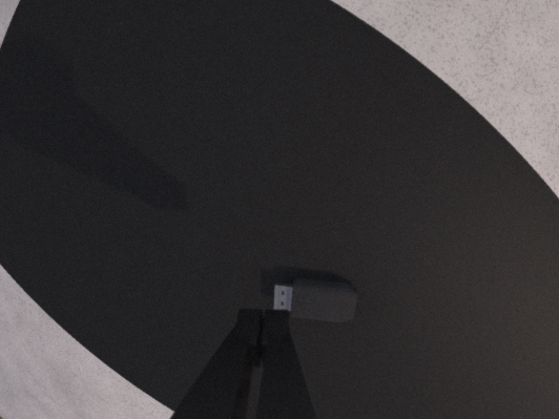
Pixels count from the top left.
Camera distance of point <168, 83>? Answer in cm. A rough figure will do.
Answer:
14 centimetres
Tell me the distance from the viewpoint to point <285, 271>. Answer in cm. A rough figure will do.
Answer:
16 centimetres
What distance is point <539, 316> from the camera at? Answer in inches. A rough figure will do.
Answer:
6 inches
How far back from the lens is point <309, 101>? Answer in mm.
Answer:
136 millimetres
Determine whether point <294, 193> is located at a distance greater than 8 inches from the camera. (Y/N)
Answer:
N
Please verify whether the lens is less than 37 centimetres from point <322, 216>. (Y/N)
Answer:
Y
